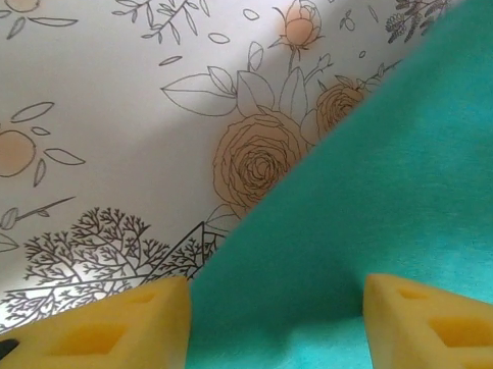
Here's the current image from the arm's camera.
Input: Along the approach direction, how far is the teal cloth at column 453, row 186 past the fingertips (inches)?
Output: About 1.0 inches, forward only.
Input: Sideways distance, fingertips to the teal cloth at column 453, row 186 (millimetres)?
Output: My estimate is 50 millimetres right.
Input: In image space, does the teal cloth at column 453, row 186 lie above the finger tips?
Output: Yes.
